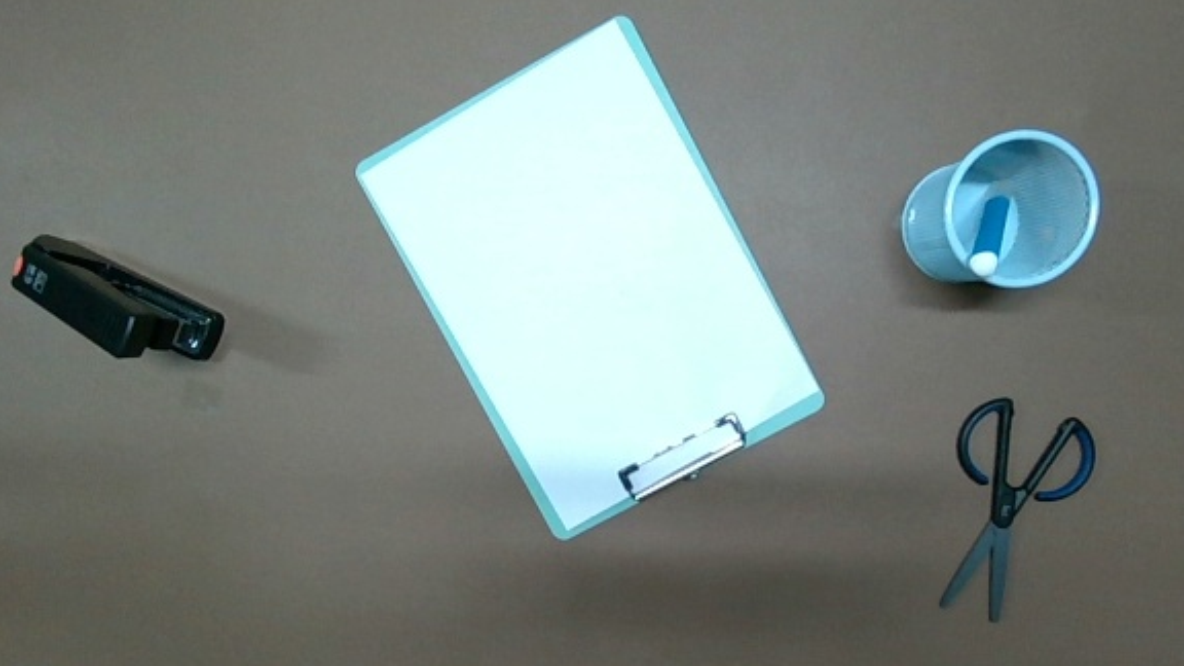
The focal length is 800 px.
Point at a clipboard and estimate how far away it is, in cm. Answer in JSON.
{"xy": [558, 220], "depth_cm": 56.5}
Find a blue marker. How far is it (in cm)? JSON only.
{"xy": [983, 262], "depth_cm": 44.7}
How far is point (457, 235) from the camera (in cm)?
56.9
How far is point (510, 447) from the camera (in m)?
0.584
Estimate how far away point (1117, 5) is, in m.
0.536
